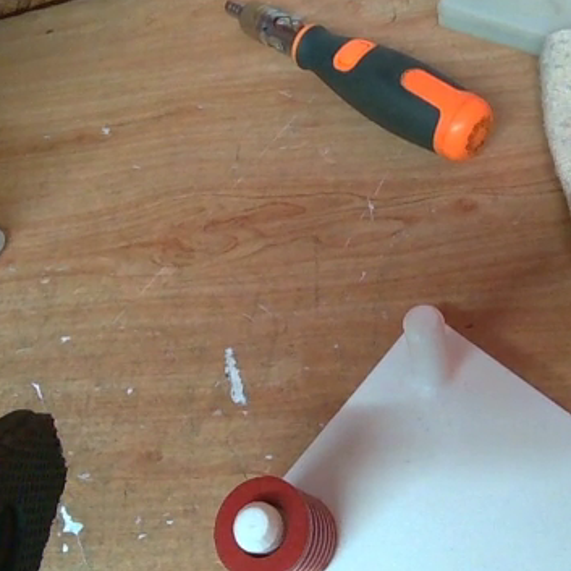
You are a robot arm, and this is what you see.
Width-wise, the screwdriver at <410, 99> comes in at 32mm.
